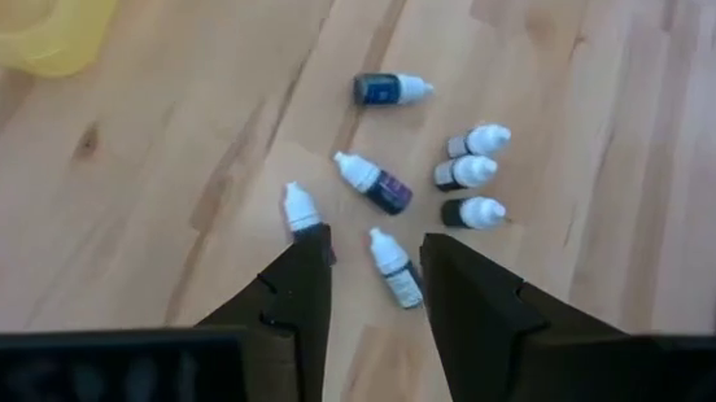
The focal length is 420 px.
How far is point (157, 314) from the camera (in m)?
0.210
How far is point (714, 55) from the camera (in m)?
0.358
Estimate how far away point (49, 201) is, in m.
0.202
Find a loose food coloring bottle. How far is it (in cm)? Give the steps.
Location: (376, 182)
Edges: (336, 154), (406, 207)
Apparent size = √((406 − 336)² + (207 − 154)²) = 88 px
Physical size ≈ 4.9 cm
Distance = focal length × physical size ÷ apparent size = 420 × 4.9 ÷ 88 = 23.4 cm
